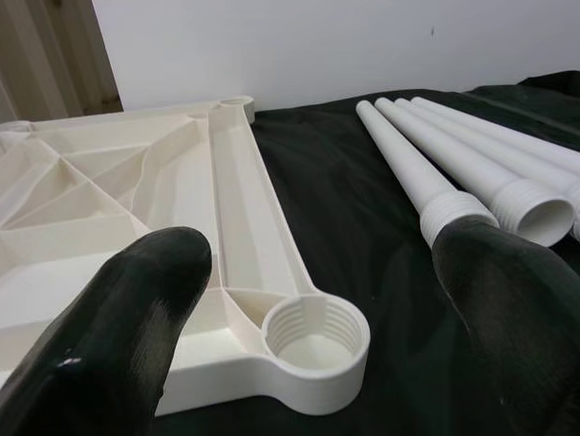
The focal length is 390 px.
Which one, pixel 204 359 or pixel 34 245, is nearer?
pixel 204 359

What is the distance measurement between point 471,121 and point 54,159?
49.2 centimetres

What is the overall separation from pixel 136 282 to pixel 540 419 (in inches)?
2.88

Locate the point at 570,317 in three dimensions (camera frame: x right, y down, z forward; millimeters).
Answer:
(44, 16, 60)

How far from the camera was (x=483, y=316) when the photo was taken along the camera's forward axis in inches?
3.18

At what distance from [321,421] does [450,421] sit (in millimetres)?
55

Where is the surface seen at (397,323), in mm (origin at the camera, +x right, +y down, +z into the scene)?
(60, 59, 215)

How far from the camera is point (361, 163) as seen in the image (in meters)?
0.412

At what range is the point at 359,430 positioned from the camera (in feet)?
0.542

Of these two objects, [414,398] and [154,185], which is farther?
[154,185]

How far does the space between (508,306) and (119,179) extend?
1.223 ft

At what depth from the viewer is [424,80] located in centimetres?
69.0

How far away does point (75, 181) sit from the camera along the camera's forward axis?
392mm

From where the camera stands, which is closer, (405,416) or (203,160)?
(405,416)

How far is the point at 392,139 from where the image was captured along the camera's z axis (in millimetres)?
432

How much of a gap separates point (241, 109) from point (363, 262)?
0.374 metres

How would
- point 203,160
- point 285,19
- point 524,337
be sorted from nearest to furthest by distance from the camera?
point 524,337 < point 203,160 < point 285,19

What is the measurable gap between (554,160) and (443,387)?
10.91 inches

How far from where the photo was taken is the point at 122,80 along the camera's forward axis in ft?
1.889

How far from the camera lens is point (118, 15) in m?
0.534

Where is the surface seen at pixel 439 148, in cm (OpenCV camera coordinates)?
(16.0, -7.4, 41.1)

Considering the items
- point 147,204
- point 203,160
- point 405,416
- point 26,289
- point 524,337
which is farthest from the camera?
point 203,160

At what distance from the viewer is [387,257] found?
0.882 feet
